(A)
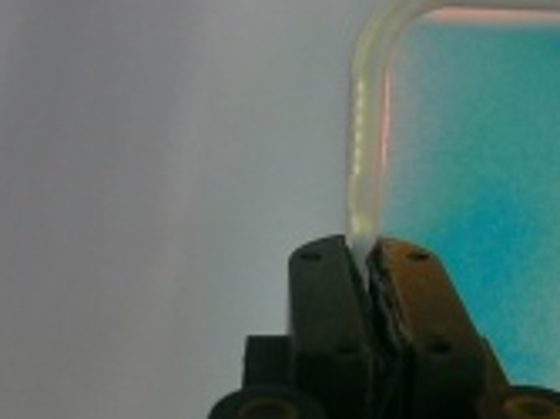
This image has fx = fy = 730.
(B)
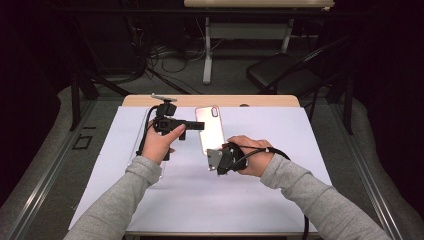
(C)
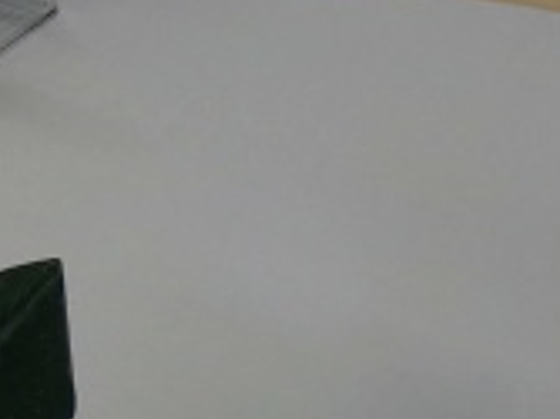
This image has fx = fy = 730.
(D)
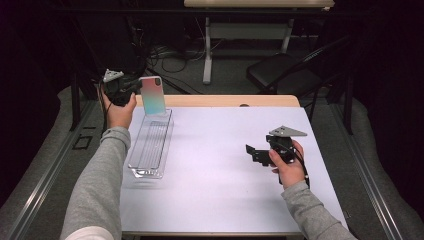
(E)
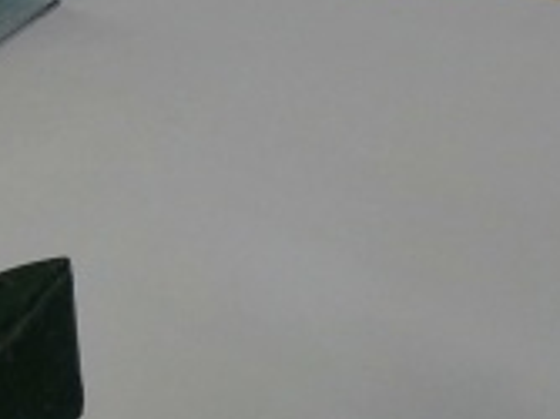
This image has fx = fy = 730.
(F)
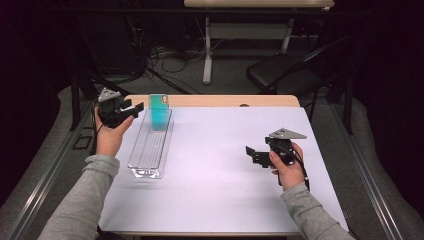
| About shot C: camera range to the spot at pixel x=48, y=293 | 8.7 cm |
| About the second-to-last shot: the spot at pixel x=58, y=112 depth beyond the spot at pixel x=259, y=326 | 10.1 cm |
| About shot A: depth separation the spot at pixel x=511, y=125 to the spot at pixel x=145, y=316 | 13.5 cm |
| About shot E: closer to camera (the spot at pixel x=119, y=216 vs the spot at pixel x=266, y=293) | the spot at pixel x=266, y=293 |
